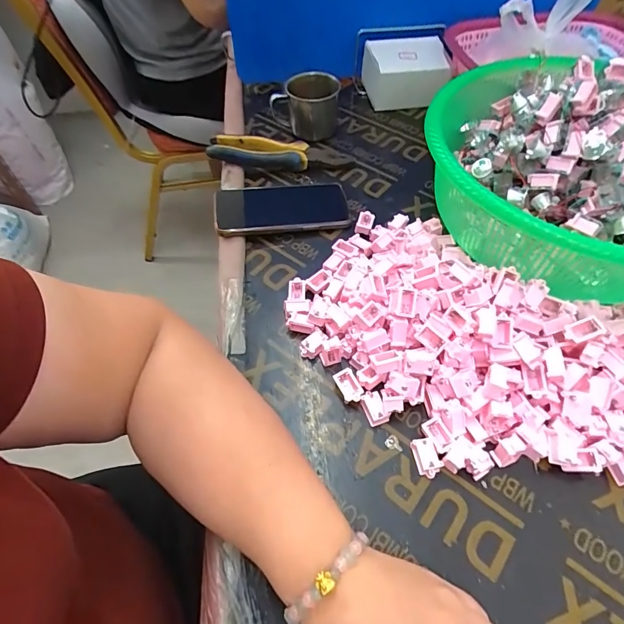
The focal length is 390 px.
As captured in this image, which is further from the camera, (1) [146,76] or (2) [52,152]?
(2) [52,152]

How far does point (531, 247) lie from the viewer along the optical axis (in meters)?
0.419

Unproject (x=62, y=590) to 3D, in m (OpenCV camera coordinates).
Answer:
(-0.145, 0.163, 0.230)

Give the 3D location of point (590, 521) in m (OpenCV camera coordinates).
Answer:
(0.216, 0.162, 0.306)

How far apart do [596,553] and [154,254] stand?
1.361 meters

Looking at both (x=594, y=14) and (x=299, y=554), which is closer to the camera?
(x=299, y=554)

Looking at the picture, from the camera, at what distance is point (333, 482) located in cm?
32.3

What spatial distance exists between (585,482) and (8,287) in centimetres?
44.0

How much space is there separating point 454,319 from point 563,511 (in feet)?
0.561

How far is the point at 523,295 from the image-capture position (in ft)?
1.152

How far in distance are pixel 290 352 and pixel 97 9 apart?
0.965 metres

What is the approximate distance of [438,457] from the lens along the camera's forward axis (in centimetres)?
32.3

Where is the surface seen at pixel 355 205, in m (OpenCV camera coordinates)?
(0.055, -0.135, 0.503)

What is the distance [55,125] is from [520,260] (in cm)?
209.9

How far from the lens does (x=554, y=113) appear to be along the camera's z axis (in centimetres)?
41.3

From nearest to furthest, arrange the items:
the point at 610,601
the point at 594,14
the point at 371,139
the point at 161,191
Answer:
the point at 610,601 < the point at 371,139 < the point at 594,14 < the point at 161,191

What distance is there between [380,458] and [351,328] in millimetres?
118

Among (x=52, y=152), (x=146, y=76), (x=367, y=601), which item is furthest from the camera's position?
(x=52, y=152)

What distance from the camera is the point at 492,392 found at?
0.320 m

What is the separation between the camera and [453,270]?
1.230ft

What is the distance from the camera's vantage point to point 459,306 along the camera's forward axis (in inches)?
13.97

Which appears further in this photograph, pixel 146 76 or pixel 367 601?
pixel 146 76

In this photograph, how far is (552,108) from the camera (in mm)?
409
